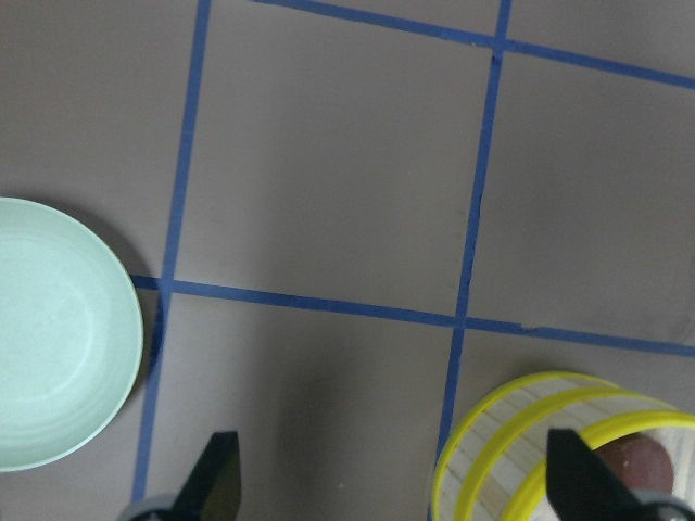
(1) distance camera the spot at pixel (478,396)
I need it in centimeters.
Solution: Approximately 43 centimeters
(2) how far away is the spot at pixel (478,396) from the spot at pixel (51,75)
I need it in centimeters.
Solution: Approximately 44 centimeters
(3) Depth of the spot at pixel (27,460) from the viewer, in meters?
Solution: Approximately 0.38 meters
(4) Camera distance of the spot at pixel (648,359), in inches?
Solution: Approximately 18 inches
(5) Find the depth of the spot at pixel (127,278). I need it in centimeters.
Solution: Approximately 37 centimeters
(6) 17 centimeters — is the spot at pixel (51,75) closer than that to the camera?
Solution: No
